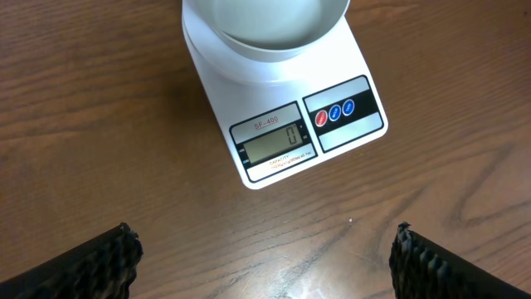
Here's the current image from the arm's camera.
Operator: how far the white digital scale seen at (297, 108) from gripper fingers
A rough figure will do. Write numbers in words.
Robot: Seven inches.
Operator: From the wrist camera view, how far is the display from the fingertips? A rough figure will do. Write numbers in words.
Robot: Six inches.
